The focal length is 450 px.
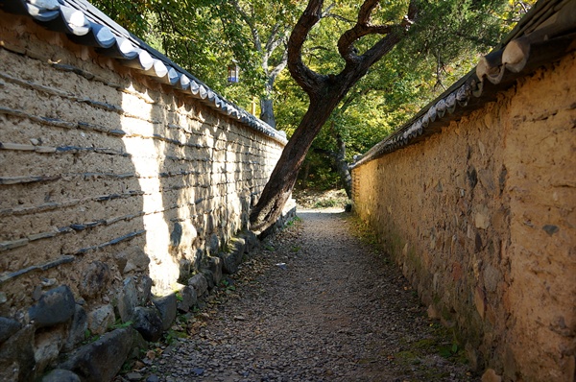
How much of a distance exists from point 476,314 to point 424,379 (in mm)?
592

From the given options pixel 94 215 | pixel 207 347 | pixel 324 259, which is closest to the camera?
pixel 94 215

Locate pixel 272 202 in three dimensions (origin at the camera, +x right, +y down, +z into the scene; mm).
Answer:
(-311, 217, 8805)

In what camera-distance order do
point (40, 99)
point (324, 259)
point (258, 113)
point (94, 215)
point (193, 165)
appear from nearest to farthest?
point (40, 99)
point (94, 215)
point (193, 165)
point (324, 259)
point (258, 113)

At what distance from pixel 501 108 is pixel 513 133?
0.27 m

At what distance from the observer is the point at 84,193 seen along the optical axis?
300 cm

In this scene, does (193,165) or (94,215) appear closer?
(94,215)

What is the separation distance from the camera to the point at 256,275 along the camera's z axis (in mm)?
6789

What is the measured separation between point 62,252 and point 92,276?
0.35 metres

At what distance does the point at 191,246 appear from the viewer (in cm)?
517

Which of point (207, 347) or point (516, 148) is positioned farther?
point (207, 347)

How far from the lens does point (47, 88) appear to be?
8.59ft

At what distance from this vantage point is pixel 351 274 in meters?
6.84

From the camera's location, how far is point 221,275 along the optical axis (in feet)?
19.7

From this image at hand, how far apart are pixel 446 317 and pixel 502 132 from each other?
6.10 ft

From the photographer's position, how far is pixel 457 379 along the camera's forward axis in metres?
3.04

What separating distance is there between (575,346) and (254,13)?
44.8 ft

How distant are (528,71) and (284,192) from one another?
687cm

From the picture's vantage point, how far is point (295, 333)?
4.35m

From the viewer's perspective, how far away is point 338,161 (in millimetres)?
20719

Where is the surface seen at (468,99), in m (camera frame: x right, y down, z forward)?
(1.18, -0.60, 2.93)

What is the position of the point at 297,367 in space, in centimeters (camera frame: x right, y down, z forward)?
(7, 140, 357)

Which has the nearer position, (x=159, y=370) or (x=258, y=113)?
(x=159, y=370)
